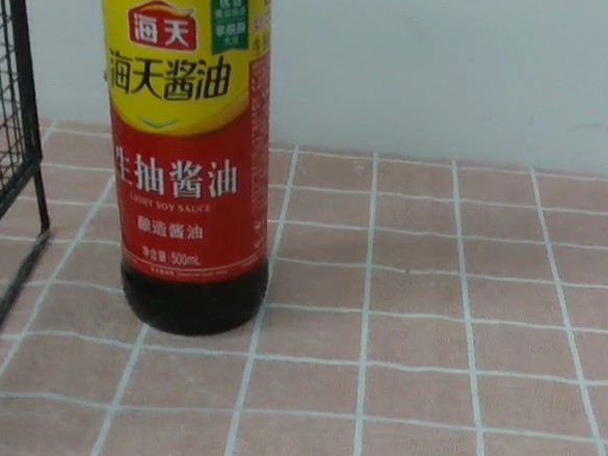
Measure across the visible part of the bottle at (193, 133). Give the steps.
True size ≈ 5.9 cm
Edge pixels: (112, 133), (268, 133)
Size in pixels = 268 − 112 = 156 px
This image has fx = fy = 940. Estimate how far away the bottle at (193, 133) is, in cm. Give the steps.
Depth = focal length × true size / size in pixels = 940 × 5.9 / 156 = 35.6 cm
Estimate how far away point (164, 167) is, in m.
0.35
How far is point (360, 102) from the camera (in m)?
0.60
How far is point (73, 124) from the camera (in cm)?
58.9
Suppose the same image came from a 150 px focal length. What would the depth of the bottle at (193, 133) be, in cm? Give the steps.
Depth = focal length × true size / size in pixels = 150 × 5.9 / 156 = 5.7 cm
